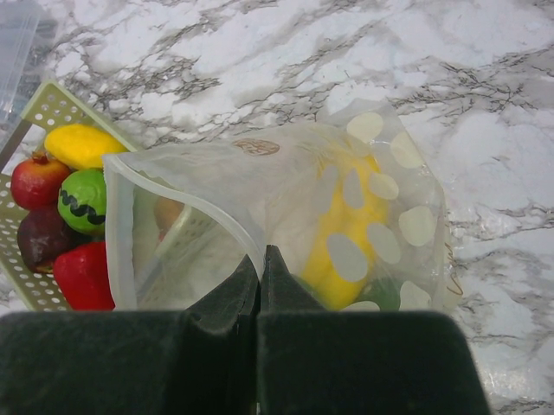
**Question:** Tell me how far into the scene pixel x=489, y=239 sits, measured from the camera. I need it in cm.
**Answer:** Depth: 30.4 centimetres.

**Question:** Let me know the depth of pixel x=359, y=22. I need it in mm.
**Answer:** Roughly 385 millimetres from the viewpoint.

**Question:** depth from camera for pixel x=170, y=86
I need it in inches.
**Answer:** Close to 18.1 inches.

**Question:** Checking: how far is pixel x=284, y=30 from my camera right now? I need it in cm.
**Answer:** Depth: 41.6 centimetres.

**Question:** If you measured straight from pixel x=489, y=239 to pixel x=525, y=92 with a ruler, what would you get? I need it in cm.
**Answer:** Looks like 14.4 centimetres.

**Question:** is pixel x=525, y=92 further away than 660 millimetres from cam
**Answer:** No.

